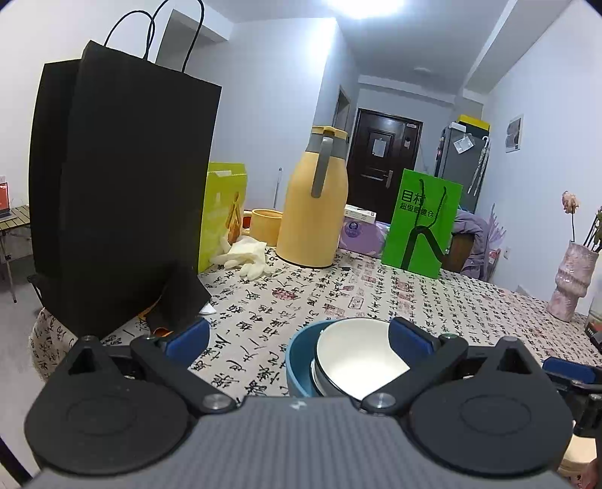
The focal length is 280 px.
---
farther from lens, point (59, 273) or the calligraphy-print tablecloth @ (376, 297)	The calligraphy-print tablecloth @ (376, 297).
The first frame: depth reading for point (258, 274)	537 mm.
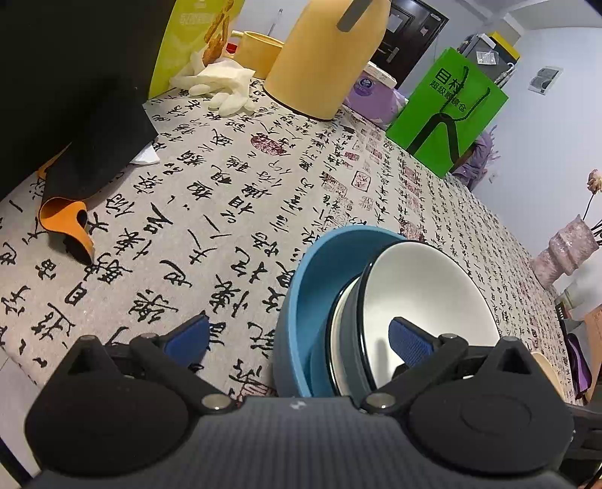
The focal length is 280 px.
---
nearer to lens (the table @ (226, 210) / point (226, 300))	Point (226, 300).
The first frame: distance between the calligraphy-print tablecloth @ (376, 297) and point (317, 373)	369 mm.
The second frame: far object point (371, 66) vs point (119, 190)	Point (371, 66).
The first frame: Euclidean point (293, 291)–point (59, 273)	391 mm.
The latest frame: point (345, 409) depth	56 mm.
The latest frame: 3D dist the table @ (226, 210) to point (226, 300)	82 mm.
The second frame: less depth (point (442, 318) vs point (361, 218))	Point (442, 318).
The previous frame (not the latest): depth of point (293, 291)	518 mm.
